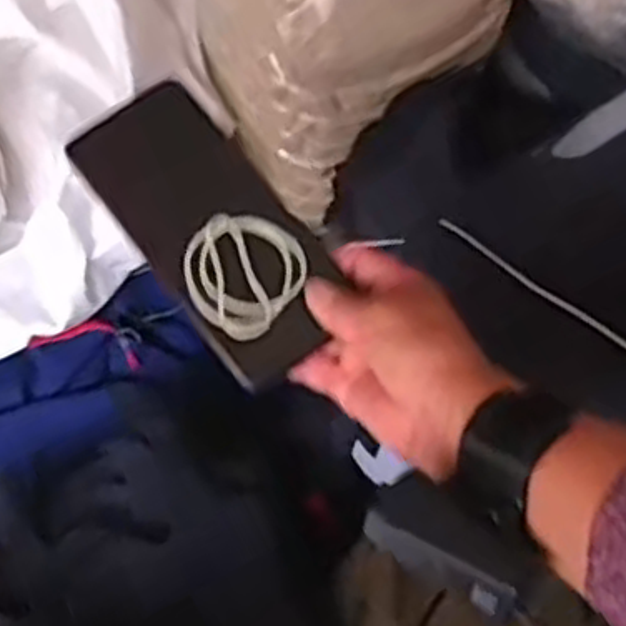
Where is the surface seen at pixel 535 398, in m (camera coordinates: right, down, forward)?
(0.095, 0.037, 0.465)

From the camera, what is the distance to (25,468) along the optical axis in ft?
2.484

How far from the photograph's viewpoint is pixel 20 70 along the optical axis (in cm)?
80.0

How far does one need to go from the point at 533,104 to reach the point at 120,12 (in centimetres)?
30.4

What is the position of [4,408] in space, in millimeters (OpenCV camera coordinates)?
(-244, 75, 805)

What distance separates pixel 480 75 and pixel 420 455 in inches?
15.24

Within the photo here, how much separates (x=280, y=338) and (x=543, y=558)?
0.166m

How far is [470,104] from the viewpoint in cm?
78.8

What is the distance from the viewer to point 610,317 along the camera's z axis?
0.603 m

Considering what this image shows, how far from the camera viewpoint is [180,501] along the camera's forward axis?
648 millimetres

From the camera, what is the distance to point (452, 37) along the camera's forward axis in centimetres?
68.3

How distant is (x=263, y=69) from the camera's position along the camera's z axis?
2.273 feet

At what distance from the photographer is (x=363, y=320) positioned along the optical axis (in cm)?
51.8

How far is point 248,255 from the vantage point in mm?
537

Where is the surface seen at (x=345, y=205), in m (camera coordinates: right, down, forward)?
(0.021, -0.075, 0.733)
